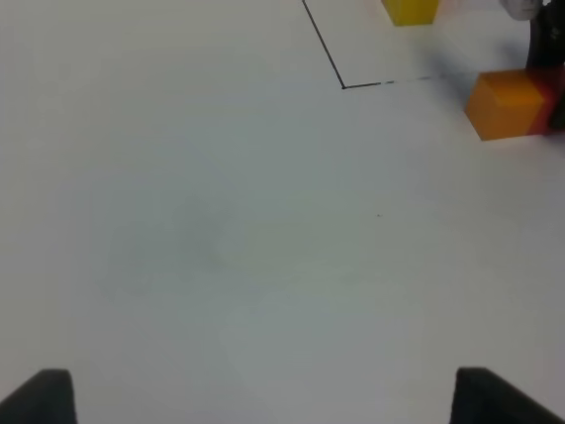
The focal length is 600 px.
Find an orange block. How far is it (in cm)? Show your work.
Pixel: (507, 103)
Opposite edges: (467, 109), (544, 99)
Size in the image = sqrt((544 - 467)**2 + (109 - 99)**2) = 78 px
Actual size ~ 5.9 cm
Depth = focal length * actual size / size in the image = 600 * 5.9 / 78 = 45.4 cm
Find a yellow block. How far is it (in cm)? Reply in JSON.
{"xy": [408, 15], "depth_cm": 57.5}
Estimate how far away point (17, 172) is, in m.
0.470
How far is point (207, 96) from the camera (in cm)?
52.2
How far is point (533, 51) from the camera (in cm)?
47.7
